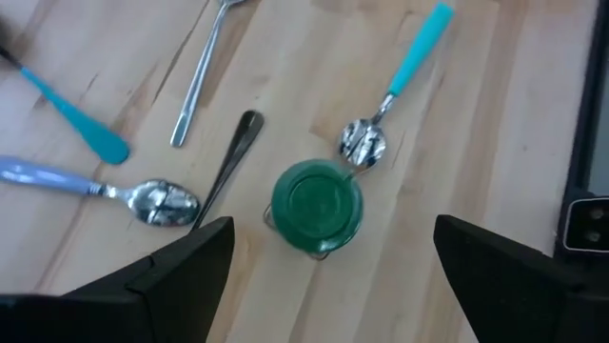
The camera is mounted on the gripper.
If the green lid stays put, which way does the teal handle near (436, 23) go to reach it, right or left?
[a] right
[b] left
b
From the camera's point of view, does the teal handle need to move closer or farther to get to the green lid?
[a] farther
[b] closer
b
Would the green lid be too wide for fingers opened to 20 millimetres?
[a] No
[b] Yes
b
